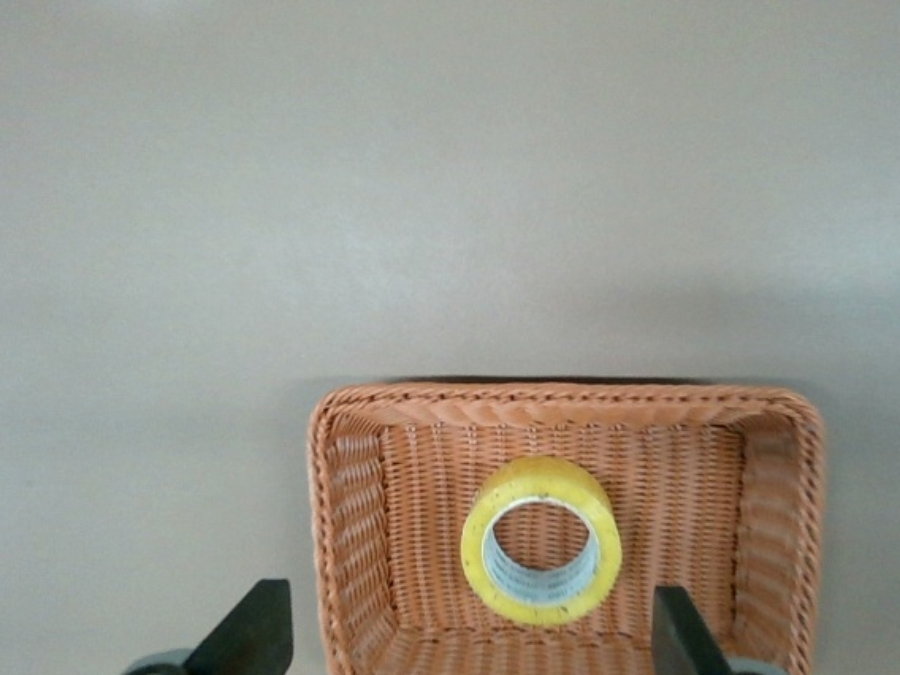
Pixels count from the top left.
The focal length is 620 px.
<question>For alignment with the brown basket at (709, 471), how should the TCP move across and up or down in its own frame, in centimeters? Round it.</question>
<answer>It's 16 cm right and 3 cm down in the gripper's frame.</answer>
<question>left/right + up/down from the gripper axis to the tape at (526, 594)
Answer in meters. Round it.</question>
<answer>Aligning the claw with the tape at (526, 594) in the gripper's own frame takes 0.02 m right and 0.12 m down.</answer>
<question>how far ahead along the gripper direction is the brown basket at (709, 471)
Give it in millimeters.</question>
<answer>Roughly 299 mm.</answer>
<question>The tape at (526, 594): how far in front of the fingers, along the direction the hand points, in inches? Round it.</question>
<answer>About 11 in along the axis.</answer>
